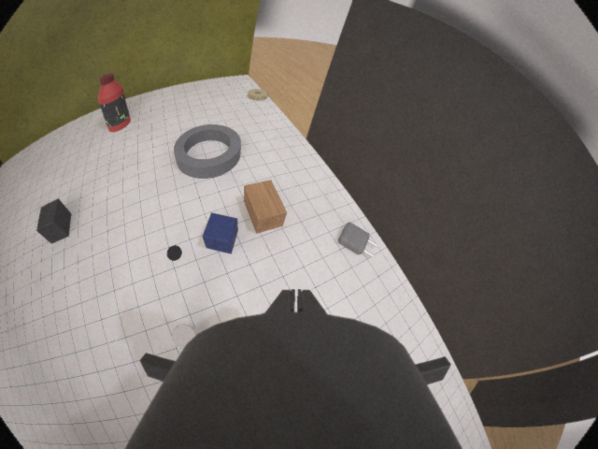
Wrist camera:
Distance of the block at column 263, row 206 from the lens?
About 26.1 centimetres
The plug at column 355, row 238 and the cylinder at column 183, row 335: which is further from the camera?
The plug
Estimate the distance between the camera and the gear at column 258, row 94.
About 44.7 centimetres
